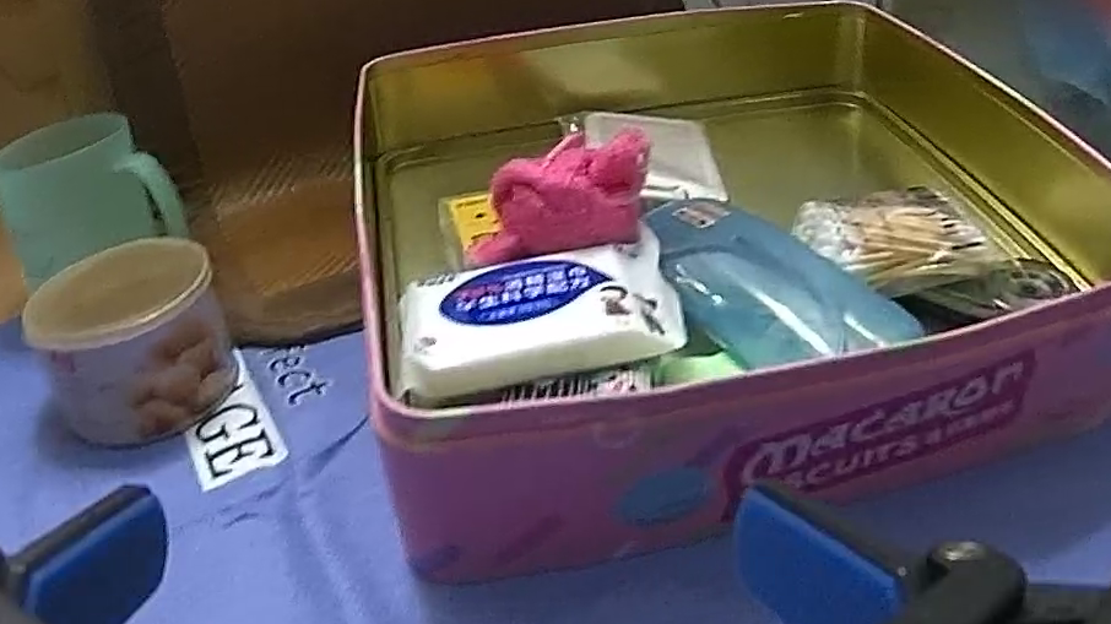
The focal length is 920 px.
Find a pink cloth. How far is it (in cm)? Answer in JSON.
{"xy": [572, 188], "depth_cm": 34.8}
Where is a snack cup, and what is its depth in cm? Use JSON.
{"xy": [130, 347], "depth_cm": 33.3}
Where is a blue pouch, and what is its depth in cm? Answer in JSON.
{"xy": [774, 298], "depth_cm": 31.4}
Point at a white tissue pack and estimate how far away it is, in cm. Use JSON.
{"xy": [535, 316], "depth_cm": 31.9}
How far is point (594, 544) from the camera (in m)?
0.266
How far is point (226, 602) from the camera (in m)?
0.274
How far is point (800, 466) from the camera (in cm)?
25.7
